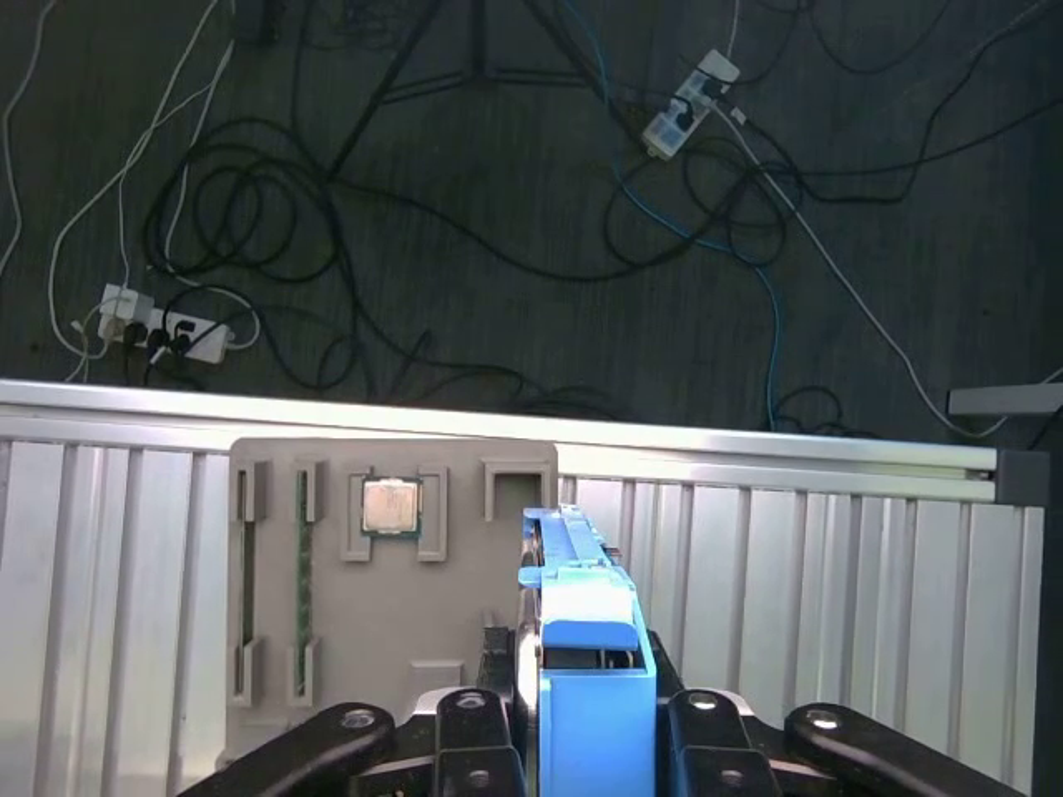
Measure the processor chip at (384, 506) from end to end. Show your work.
Real span ≈ 3.4 cm
Edges: (362, 506), (419, 506)
Span in pixels = 419 - 362 = 57 px
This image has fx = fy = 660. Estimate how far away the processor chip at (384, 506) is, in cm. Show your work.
Depth = focal length * real span / span in pixels = 660 * 3.4 / 57 = 39.4 cm
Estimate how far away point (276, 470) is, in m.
0.405
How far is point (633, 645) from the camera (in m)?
0.124
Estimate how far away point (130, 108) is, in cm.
123.8
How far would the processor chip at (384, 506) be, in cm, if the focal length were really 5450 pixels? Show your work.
Depth = focal length * real span / span in pixels = 5450 * 3.4 / 57 = 325.1 cm
